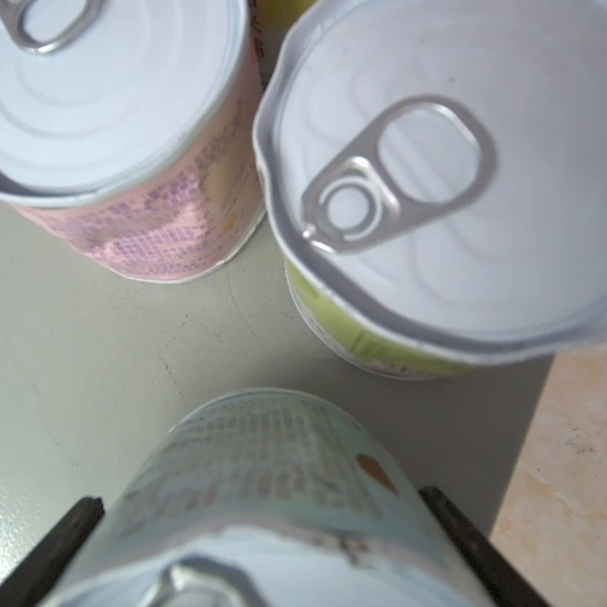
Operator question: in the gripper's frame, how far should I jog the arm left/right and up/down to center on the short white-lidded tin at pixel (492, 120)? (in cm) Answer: 4.2 to the right, then 8.0 up
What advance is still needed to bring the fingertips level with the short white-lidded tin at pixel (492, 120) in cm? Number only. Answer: 1.2
